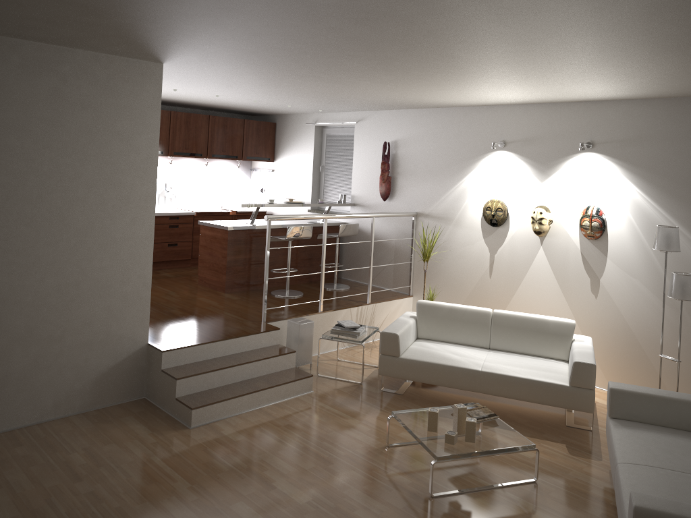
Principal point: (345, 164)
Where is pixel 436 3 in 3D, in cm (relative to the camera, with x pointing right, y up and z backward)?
(43, 76, -278)

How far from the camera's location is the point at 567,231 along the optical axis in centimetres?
602

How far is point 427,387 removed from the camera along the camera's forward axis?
5.51 m

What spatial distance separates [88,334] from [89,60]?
213cm

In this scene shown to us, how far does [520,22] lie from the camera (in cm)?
303

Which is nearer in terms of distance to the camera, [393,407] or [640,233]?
[393,407]

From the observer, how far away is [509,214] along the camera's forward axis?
21.3ft

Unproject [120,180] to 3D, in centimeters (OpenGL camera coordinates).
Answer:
(-181, -13, -474)

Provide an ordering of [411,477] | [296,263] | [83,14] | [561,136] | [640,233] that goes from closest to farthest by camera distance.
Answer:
[83,14] → [411,477] → [640,233] → [561,136] → [296,263]

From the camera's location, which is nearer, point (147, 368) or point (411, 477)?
point (411, 477)

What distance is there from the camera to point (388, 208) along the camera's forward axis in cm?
776

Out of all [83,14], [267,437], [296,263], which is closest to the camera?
[83,14]

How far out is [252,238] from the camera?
7.22 meters

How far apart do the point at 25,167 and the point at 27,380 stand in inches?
61.3

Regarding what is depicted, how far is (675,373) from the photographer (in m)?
5.25

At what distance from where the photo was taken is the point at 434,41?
11.7 feet

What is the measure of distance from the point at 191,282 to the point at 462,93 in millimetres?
4162

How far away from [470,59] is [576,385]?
271 cm

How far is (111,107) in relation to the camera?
467 centimetres

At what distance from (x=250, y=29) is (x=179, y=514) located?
2813mm

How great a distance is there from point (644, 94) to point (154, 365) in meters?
4.82

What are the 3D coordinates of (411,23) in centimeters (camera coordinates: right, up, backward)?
(36, 76, -318)

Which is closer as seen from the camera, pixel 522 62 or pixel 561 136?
pixel 522 62
